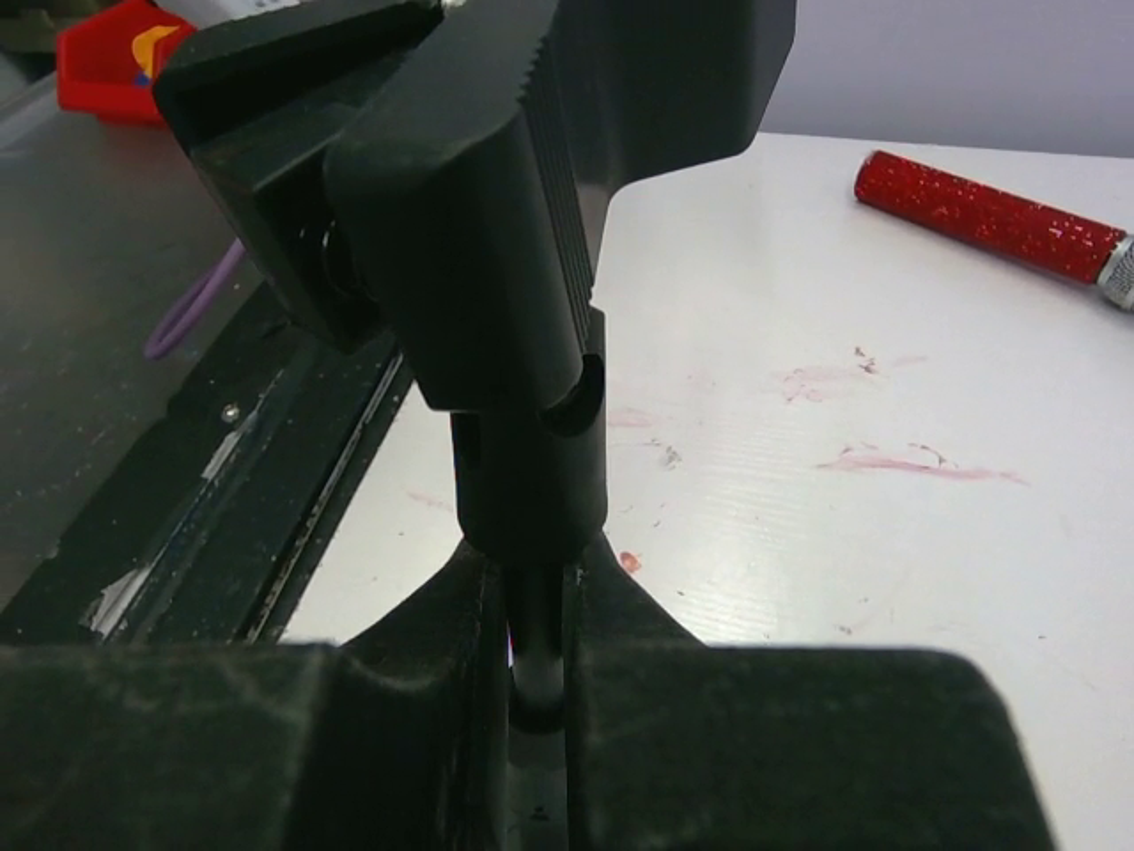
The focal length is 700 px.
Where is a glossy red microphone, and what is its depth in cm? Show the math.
Location: (1065, 243)
Edges: (991, 251), (1014, 195)
Apparent span = sqrt((1014 - 991)^2 + (251 - 195)^2) = 61 px
Actual span: about 4.1 cm
Distance from the camera = focal length * actual span / apparent span = 700 * 4.1 / 61 = 47.0 cm
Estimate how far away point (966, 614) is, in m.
0.33
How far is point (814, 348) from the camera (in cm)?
45.7
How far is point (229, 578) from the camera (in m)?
0.36
